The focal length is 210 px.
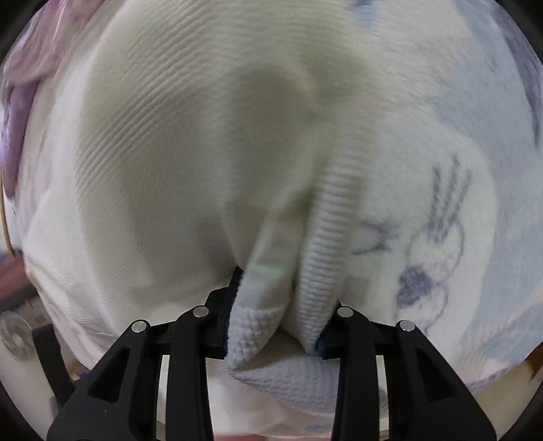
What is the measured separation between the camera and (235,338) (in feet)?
0.221

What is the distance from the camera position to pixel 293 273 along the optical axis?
75 millimetres

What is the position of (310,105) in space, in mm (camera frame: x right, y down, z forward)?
(14, -41, 64)

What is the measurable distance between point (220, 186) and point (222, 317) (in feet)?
0.169

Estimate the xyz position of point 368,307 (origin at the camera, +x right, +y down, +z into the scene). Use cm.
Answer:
(4.7, 4.1, 8.6)

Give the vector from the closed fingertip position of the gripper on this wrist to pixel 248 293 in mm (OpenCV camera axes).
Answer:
(-9, -10, -57)

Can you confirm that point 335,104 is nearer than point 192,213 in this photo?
Yes

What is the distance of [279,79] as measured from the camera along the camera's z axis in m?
0.061

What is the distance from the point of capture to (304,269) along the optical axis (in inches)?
2.85

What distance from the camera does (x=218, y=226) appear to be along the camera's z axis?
86mm

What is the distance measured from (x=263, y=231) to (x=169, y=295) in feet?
0.240

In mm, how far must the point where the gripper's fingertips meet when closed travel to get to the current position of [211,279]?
46

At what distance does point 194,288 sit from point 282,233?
5.9 cm

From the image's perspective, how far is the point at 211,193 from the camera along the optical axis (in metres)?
0.082

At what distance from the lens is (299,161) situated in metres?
0.070

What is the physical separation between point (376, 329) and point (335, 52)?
107 mm

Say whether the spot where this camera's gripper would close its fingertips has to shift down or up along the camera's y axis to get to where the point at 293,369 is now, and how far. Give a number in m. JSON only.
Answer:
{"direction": "down", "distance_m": 0.023}

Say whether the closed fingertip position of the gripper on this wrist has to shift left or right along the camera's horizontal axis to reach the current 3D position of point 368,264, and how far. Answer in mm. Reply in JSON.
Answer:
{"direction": "right", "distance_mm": 41}

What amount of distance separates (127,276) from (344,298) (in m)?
0.125

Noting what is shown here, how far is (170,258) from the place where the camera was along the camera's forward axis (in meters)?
0.095

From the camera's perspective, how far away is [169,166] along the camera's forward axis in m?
0.079

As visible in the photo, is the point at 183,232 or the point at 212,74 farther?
the point at 183,232

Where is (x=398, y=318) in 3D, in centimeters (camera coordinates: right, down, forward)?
(6.7, 5.1, 8.5)

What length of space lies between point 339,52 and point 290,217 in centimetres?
6.6
